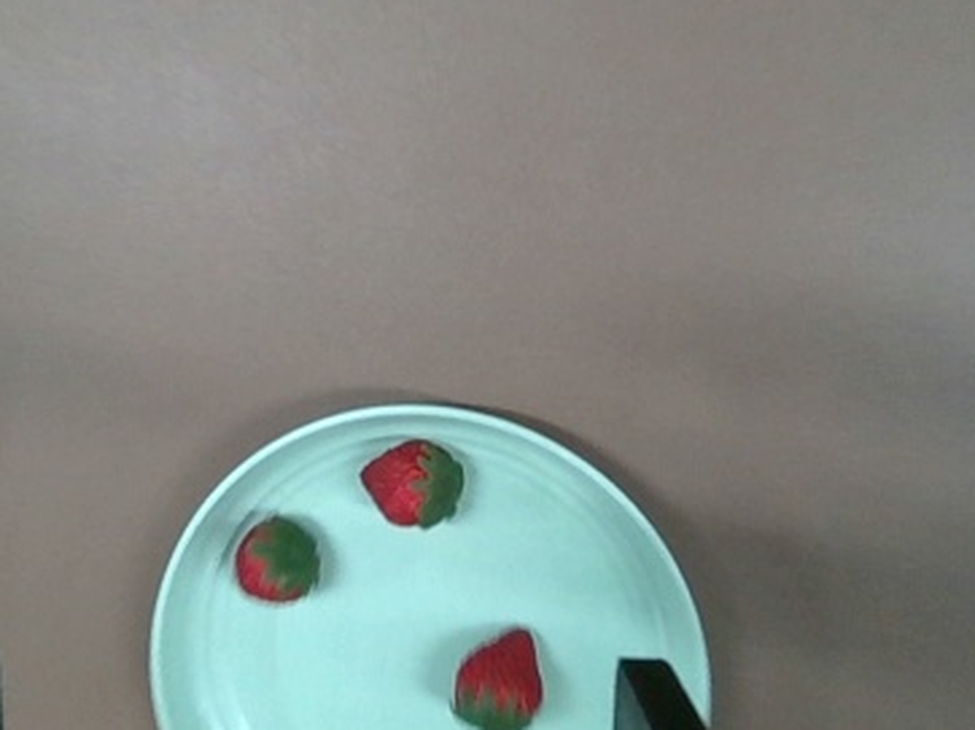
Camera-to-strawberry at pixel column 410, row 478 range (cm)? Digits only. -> 35.5
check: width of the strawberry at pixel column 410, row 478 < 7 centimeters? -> yes
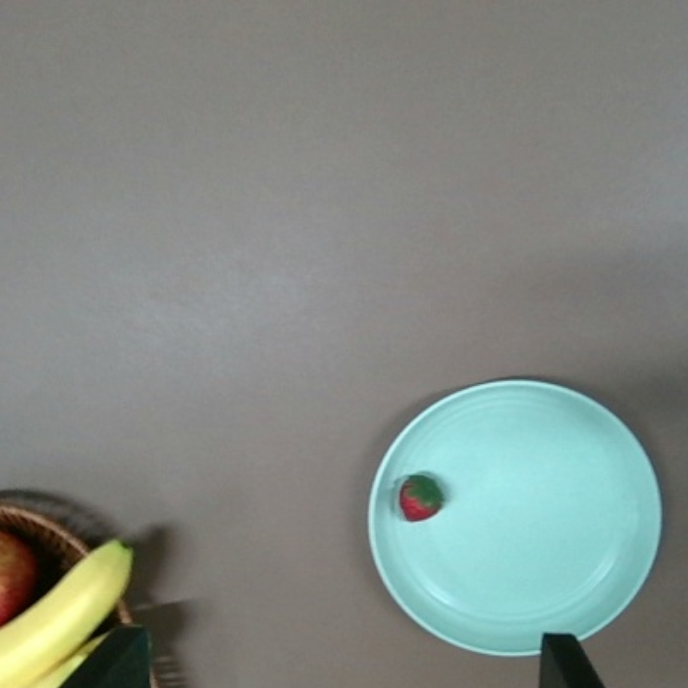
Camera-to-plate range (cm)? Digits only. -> 47.5
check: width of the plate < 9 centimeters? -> no
